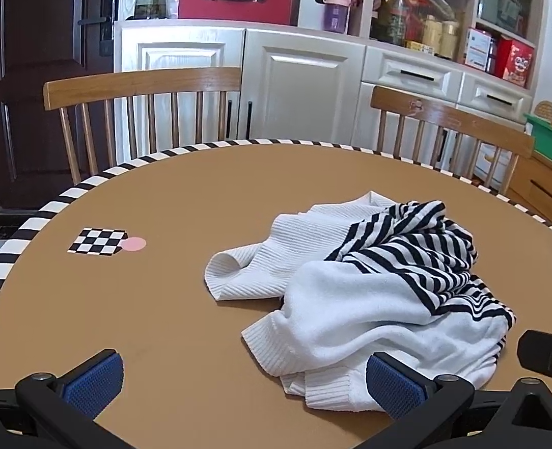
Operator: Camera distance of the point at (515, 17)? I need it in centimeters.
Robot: I'd estimate 124.2cm.
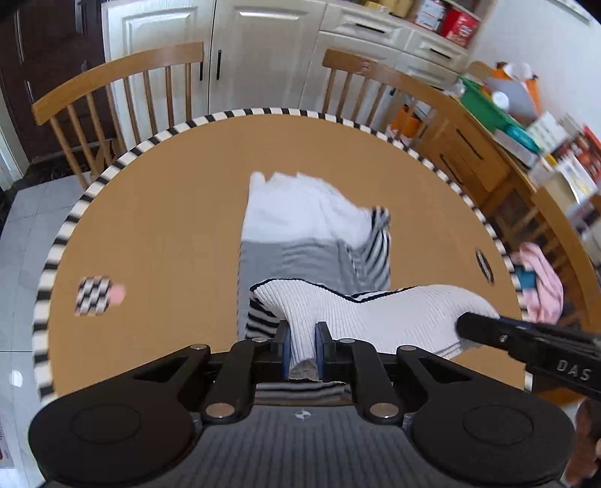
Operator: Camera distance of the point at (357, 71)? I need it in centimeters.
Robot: I'd estimate 75.4cm.
